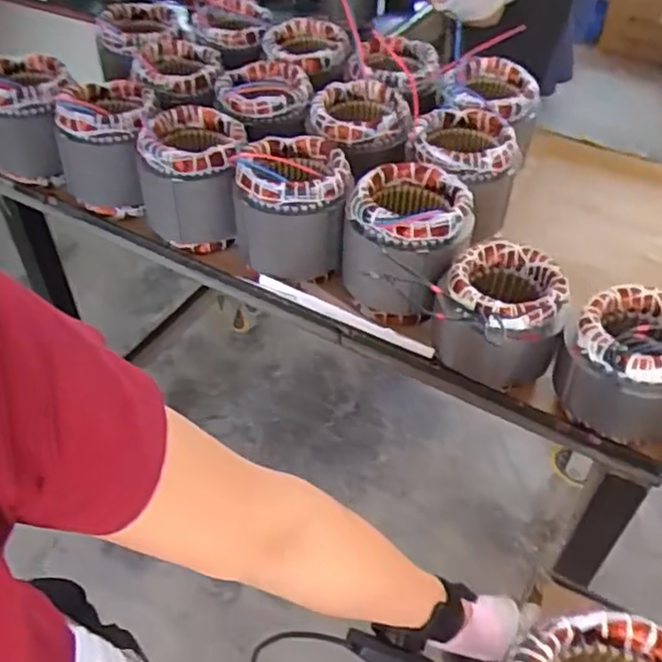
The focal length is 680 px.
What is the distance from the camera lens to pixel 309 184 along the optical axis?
801 millimetres

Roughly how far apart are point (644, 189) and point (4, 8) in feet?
6.163

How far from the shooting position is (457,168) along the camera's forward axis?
0.865m

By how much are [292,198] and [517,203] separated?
45.3cm

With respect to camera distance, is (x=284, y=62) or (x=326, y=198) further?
(x=284, y=62)

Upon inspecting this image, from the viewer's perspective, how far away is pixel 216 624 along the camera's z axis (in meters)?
1.331

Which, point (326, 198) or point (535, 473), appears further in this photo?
point (535, 473)

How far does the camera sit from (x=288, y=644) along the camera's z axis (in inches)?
52.58

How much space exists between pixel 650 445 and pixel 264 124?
638mm

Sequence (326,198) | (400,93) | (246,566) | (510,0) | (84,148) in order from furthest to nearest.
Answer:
1. (510,0)
2. (400,93)
3. (84,148)
4. (326,198)
5. (246,566)

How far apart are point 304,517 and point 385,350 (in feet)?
1.455

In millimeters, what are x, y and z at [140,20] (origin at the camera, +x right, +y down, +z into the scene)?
(-311, -506, 1119)

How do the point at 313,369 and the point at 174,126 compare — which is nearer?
the point at 174,126

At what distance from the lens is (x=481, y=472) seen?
1.614 m

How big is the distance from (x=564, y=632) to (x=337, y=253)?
568 mm

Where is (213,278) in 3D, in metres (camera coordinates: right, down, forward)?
(-0.158, -0.070, 0.917)

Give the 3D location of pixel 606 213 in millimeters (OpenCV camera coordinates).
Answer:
(438, -188, 1090)

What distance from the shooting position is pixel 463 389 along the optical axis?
0.806 m

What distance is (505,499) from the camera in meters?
1.586

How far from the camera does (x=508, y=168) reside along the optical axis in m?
0.880

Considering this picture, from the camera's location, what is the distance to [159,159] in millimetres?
851

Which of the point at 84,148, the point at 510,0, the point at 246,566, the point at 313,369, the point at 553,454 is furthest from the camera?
the point at 313,369

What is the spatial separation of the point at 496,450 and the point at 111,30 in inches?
46.08
